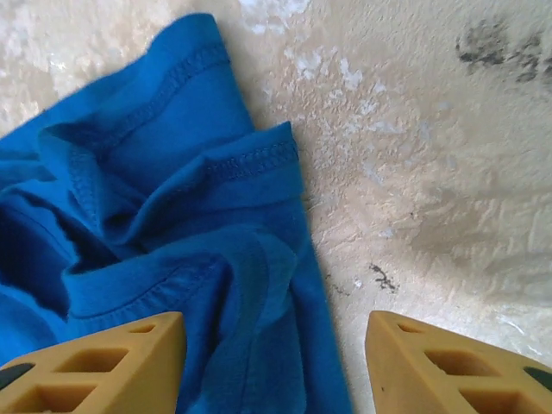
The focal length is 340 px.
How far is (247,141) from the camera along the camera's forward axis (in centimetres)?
10.6

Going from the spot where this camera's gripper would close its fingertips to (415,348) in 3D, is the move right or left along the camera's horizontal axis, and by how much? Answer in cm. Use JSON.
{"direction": "right", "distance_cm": 2.9}

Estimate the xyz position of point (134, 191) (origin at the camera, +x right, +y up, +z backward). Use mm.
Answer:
(-52, 5, -126)

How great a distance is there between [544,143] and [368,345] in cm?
6.9

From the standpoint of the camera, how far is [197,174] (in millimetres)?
111

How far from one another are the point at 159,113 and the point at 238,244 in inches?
2.27

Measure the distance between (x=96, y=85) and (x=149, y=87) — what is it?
0.043 meters

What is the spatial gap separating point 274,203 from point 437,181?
50 mm

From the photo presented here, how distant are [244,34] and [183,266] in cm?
8.0

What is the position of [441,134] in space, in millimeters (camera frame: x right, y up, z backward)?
(47, 20, -96)

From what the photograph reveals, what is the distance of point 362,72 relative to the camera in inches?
3.98

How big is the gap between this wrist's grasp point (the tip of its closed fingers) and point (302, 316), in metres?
0.024

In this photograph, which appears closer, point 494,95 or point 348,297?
point 494,95

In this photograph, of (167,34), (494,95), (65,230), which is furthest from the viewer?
(65,230)

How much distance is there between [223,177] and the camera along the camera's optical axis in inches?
4.39

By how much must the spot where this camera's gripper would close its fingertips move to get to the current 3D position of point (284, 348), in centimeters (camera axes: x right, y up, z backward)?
(0.3, -1.2, -1.5)

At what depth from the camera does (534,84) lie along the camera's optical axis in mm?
84

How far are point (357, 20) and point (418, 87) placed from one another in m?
0.027

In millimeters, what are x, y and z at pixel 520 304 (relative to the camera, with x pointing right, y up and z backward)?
(70, -28, -96)

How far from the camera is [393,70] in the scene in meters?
0.097

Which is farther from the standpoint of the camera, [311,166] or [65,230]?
[65,230]

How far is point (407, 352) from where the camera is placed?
0.068m

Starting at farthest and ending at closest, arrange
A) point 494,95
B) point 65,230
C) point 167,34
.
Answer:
point 65,230 > point 167,34 > point 494,95

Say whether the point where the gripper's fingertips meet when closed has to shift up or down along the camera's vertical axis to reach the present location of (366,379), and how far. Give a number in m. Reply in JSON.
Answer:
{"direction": "down", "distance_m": 0.031}

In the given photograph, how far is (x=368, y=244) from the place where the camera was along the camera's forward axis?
0.112 m

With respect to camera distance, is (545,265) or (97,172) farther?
(97,172)

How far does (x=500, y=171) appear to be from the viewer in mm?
91
